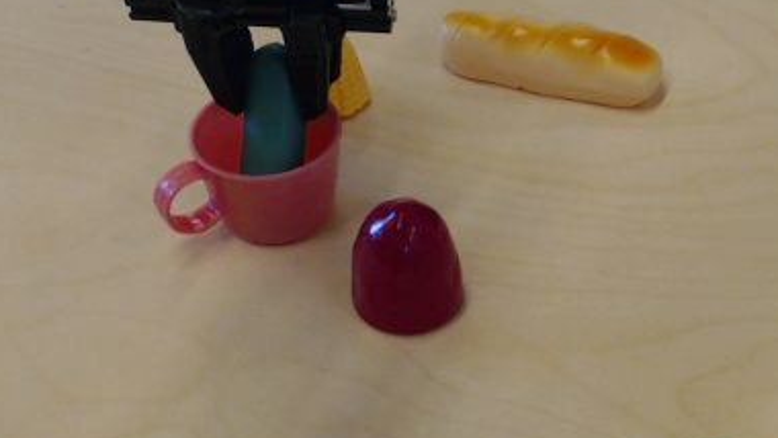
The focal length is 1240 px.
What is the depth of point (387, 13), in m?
0.44
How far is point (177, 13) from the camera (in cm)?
45.1
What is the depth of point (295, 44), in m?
0.45
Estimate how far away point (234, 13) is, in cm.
45.8
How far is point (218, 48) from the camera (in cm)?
46.1
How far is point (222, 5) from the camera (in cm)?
45.6
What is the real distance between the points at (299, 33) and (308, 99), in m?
0.03
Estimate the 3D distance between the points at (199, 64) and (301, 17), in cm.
5.1
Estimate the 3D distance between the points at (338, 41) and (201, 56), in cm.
5.3
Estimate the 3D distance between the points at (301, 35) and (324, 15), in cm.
1.1
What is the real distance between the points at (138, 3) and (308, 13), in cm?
6.9
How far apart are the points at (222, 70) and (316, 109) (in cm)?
3.8
